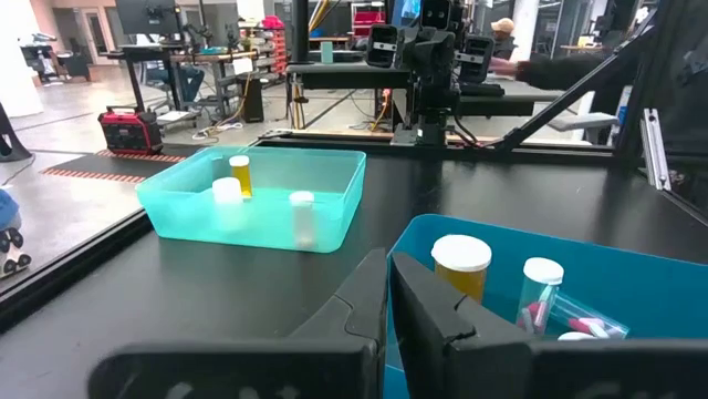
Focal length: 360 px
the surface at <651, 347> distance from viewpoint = 1.4 inches
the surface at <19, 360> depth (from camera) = 11.8 inches
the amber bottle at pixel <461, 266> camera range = 10.7 inches
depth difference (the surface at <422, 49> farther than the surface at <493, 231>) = 4.7 inches
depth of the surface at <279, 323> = 13.1 inches
